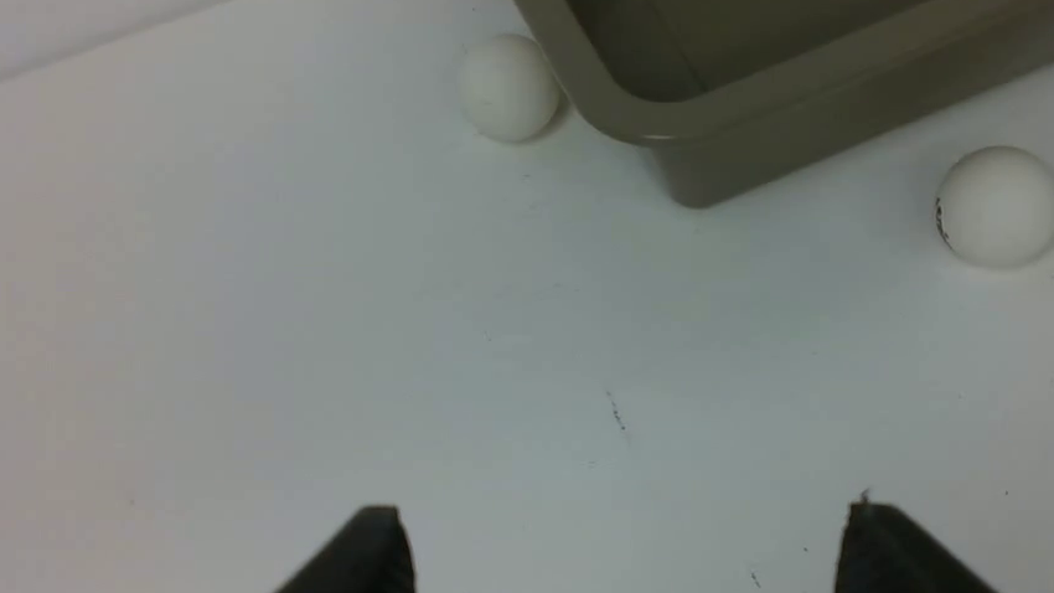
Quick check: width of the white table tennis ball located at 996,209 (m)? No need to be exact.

0.04 m

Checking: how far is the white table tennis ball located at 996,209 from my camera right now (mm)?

376 mm

